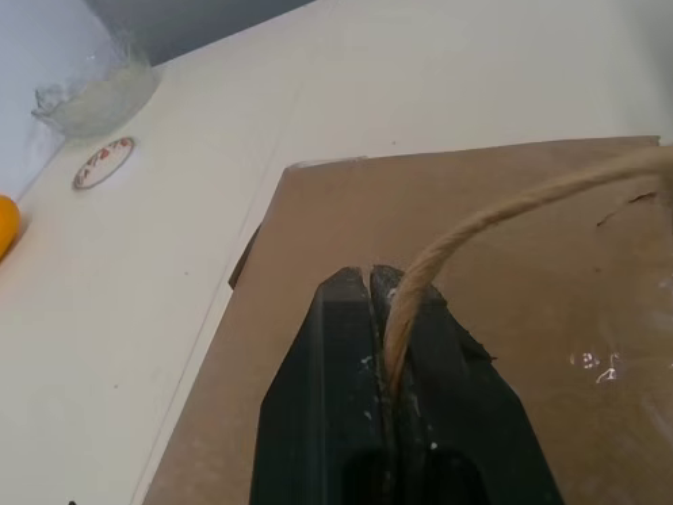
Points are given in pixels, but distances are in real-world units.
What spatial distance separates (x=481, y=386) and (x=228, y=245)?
0.298m

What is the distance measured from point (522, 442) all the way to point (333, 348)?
0.024 meters

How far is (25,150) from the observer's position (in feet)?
1.999

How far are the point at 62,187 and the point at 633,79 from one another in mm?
534

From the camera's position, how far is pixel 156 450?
0.865 ft

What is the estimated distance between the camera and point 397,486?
61 mm

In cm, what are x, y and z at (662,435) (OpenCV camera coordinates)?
(6.1, 3.4, 10.1)

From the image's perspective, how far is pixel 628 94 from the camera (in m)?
0.275

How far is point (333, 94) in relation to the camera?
1.376 ft

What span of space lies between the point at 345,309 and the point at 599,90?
27.3 cm

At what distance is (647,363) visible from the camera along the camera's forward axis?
10.8 centimetres

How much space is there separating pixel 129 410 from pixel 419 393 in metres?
0.270

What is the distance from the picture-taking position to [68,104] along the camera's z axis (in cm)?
57.7

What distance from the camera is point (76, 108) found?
58.2 cm

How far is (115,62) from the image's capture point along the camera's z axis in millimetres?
709

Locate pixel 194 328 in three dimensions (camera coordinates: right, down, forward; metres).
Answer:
(-0.082, 0.044, 0.310)

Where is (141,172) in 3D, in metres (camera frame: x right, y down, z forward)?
(-0.183, -0.075, 0.496)
